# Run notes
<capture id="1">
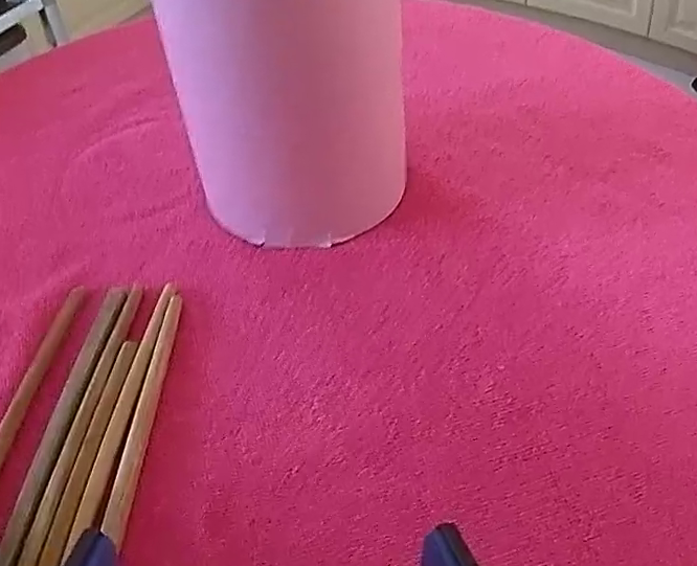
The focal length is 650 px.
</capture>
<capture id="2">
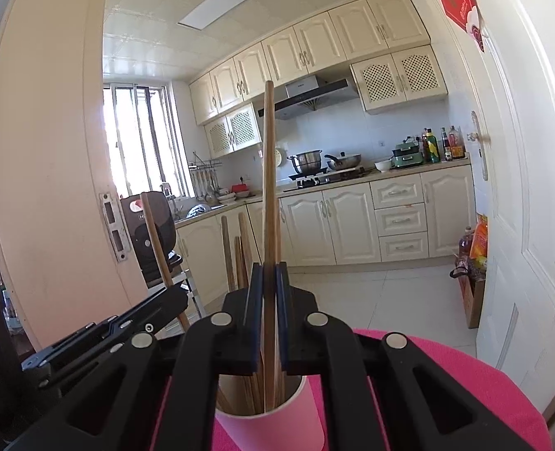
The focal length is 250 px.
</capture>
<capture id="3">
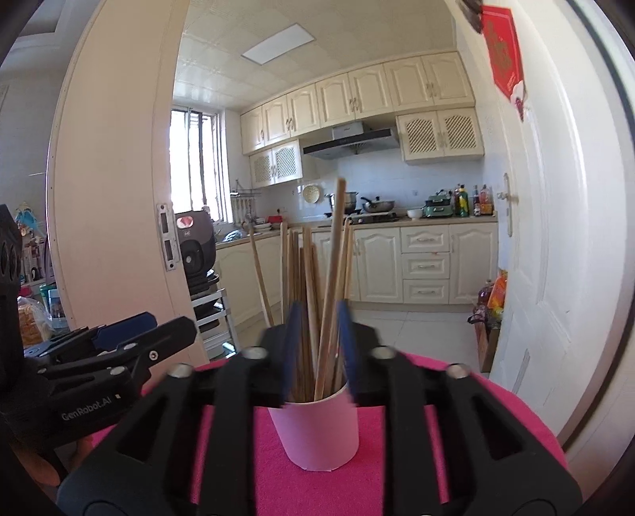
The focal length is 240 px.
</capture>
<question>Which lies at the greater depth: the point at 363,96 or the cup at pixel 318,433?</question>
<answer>Between the cup at pixel 318,433 and the point at 363,96, the one that lies farther from the camera is the point at 363,96.</answer>
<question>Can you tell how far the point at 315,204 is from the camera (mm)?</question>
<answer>From the lens, the point at 315,204 is about 2906 millimetres away.</answer>
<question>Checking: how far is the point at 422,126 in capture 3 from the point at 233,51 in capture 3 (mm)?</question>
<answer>The 3D distance between the point at 422,126 in capture 3 and the point at 233,51 in capture 3 comes to 1791 millimetres.</answer>
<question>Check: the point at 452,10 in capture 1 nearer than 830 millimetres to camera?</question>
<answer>Yes.</answer>
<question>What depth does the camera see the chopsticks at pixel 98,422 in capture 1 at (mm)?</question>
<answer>The range from the camera to the chopsticks at pixel 98,422 in capture 1 is 186 millimetres.</answer>
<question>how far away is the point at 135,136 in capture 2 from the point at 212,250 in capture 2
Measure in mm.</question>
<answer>Between the point at 212,250 in capture 2 and the point at 135,136 in capture 2, the distance is 1505 millimetres.</answer>
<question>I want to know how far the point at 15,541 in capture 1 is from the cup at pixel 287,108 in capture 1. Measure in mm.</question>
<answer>The direct distance between the point at 15,541 in capture 1 and the cup at pixel 287,108 in capture 1 works out to 154 millimetres.</answer>
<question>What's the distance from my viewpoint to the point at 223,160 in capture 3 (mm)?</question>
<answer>Measured from the camera, the point at 223,160 in capture 3 is 2650 millimetres away.</answer>
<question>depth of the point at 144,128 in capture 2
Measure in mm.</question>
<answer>The range from the camera to the point at 144,128 in capture 2 is 2389 millimetres.</answer>
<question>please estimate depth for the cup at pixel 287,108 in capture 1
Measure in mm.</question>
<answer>The cup at pixel 287,108 in capture 1 appears at a camera distance of 196 millimetres.</answer>
